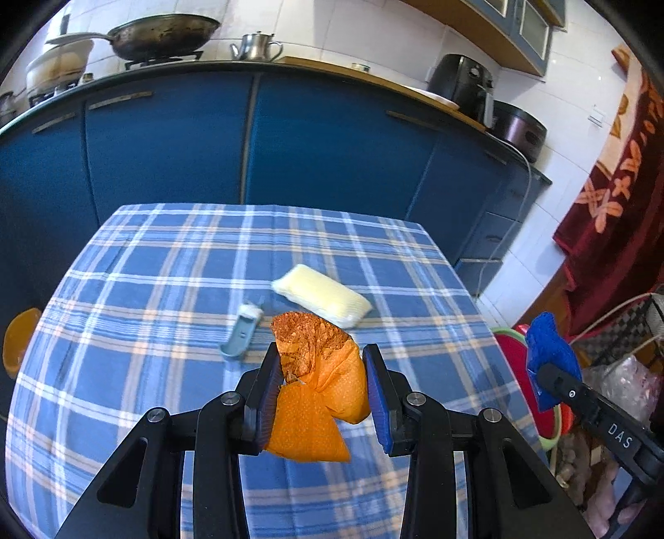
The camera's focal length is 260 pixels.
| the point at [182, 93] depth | 33 cm |
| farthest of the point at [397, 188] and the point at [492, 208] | The point at [492, 208] |
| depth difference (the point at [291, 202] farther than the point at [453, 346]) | 33 cm |
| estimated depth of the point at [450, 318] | 29 cm |
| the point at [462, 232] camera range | 86 cm |
